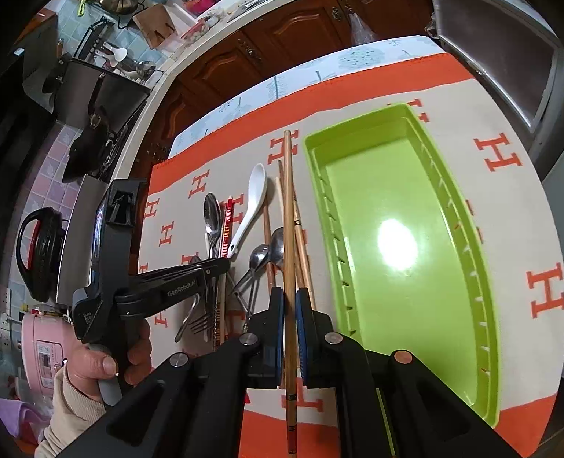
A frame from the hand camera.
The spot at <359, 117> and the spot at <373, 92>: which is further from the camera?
The spot at <373, 92> is further away.
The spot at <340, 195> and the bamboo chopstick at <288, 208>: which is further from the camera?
The spot at <340, 195> is further away.
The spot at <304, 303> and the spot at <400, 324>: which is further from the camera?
The spot at <400, 324> is further away.
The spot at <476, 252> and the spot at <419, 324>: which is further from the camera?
The spot at <419, 324> is further away.
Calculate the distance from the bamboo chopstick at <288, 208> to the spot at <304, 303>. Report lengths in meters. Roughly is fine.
Around 0.06 meters, point to point.
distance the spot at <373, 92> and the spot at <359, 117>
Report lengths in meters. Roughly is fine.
It's about 0.11 meters.
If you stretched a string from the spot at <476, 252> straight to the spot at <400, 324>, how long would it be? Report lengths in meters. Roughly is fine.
I'd say 0.09 meters.
